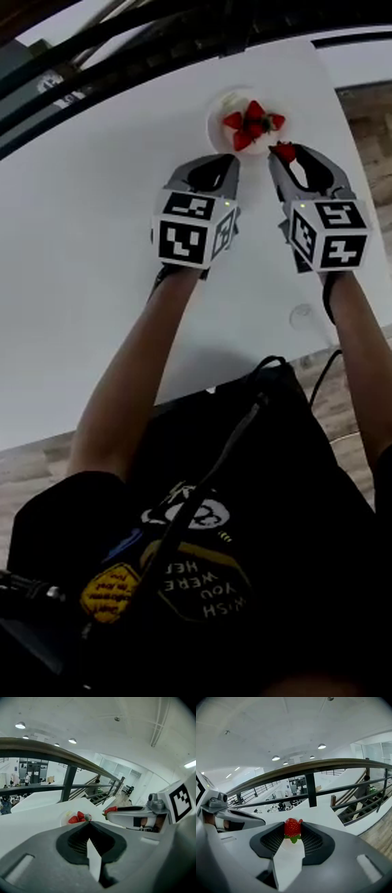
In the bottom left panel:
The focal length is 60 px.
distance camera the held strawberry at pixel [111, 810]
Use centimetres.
14.2 cm
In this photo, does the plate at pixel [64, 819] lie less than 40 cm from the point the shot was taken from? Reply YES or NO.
YES
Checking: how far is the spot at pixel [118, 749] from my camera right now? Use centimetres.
259.8 cm
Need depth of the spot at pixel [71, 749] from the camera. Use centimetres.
393.7 cm
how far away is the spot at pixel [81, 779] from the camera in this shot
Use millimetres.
2674 mm
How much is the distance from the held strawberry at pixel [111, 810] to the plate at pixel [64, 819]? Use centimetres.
18.1 cm
